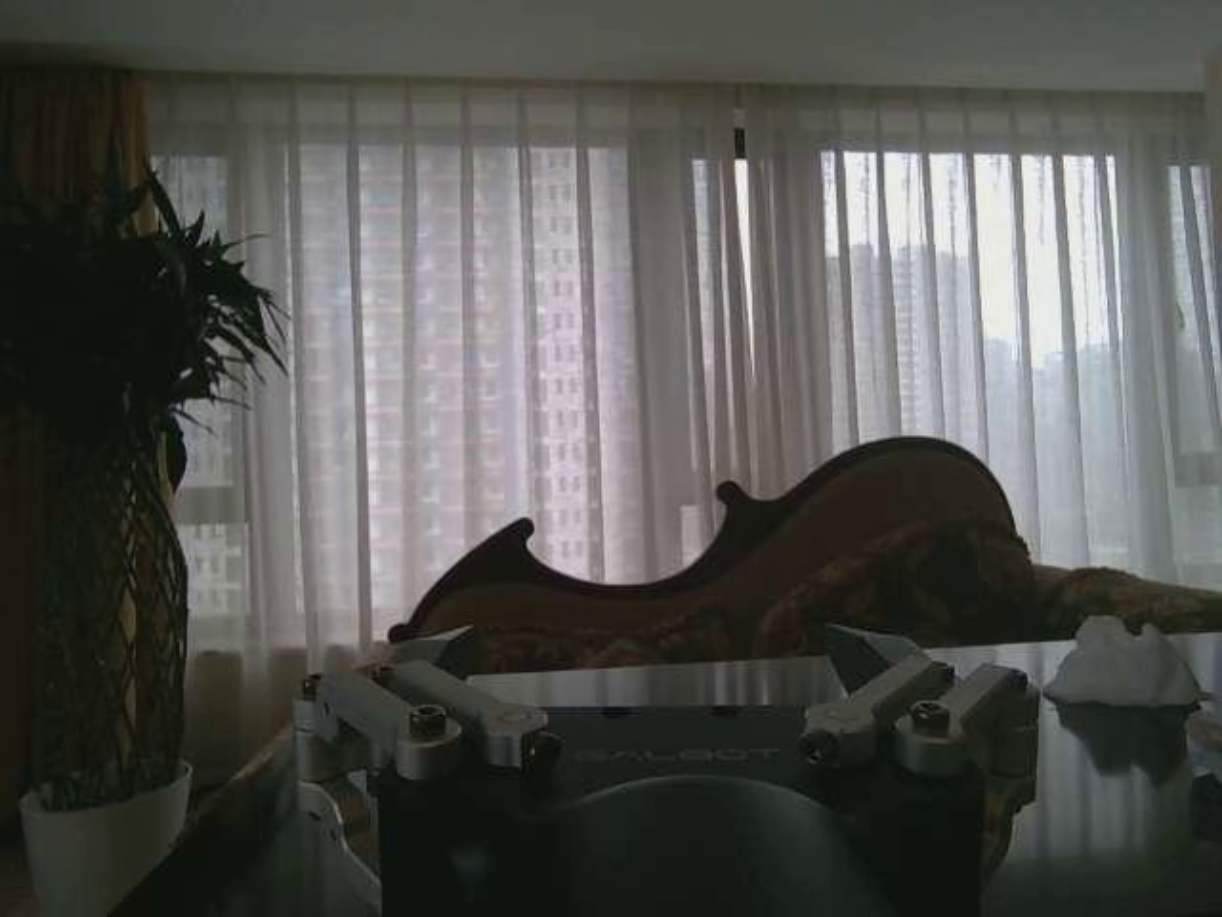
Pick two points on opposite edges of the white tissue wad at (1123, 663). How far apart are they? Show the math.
True size ~ 5.6 cm
Edges: (1121, 706), (1126, 632)
Apparent size = sqrt((1126 - 1121)**2 + (706 - 632)**2) = 74 px
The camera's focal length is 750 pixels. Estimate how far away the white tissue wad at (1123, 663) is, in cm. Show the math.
Distance = focal length * true size / apparent size = 750 * 5.6 / 74 = 56.8 cm
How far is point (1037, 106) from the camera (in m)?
2.74
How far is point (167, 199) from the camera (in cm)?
177.9
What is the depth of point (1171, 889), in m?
0.31
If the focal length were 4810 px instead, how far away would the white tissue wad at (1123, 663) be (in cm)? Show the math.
Distance = focal length * true size / apparent size = 4810 * 5.6 / 74 = 364.0 cm
